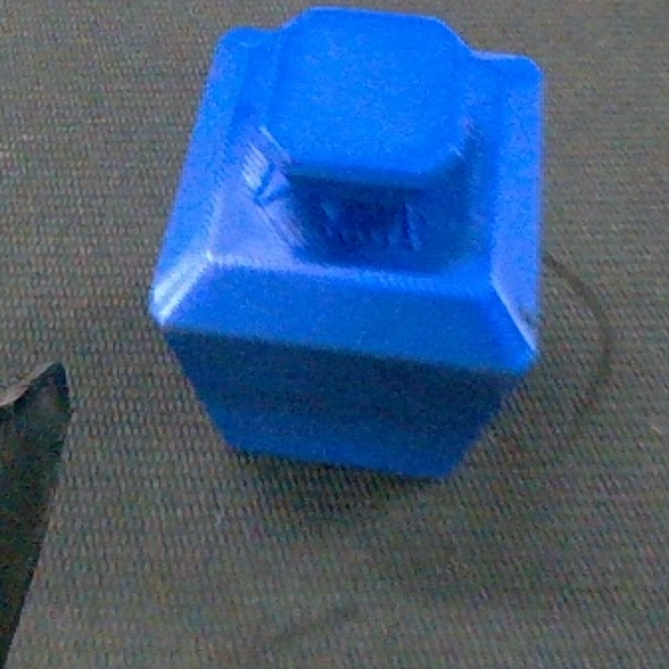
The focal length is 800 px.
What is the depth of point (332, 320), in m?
0.096
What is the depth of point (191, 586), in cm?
14.7
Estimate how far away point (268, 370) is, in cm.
10.7
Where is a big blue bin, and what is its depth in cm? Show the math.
Pixel: (346, 284)
Opposite edges: (173, 211), (538, 263)
Size in pixels = √((538 − 173)² + (263 − 211)²) = 369 px
Real size ≈ 4.6 cm
Depth = focal length × real size ÷ size in pixels = 800 × 4.6 ÷ 369 = 10.0 cm
